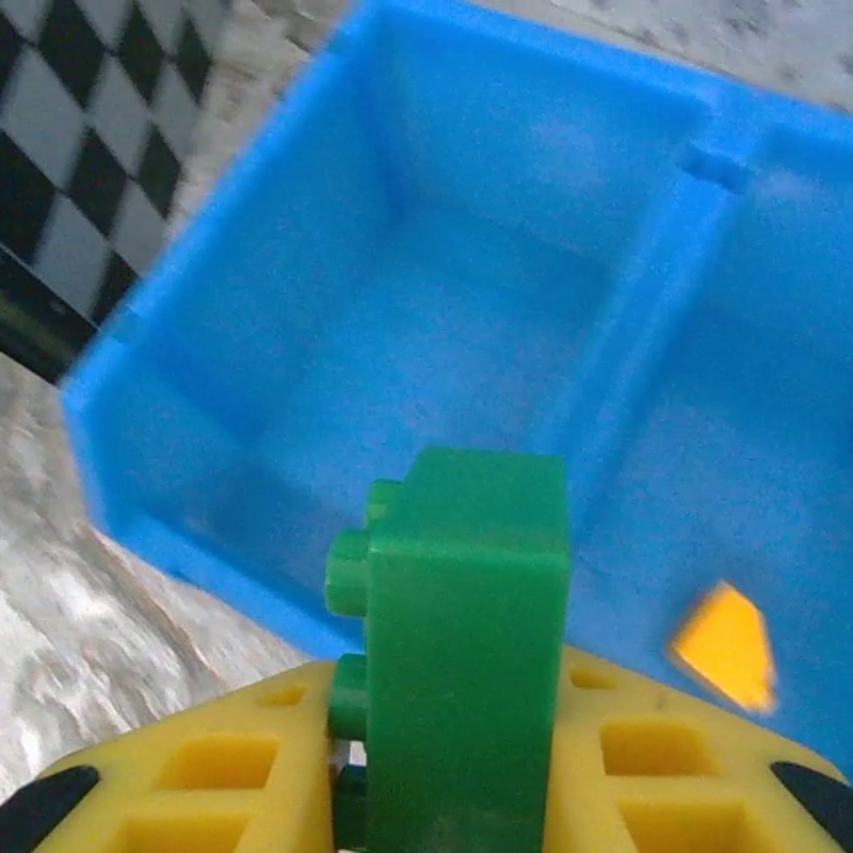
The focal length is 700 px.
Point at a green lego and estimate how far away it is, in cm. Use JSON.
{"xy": [455, 567], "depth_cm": 6.3}
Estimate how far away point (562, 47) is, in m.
0.25
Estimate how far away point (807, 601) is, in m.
0.28
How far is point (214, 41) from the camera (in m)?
0.42
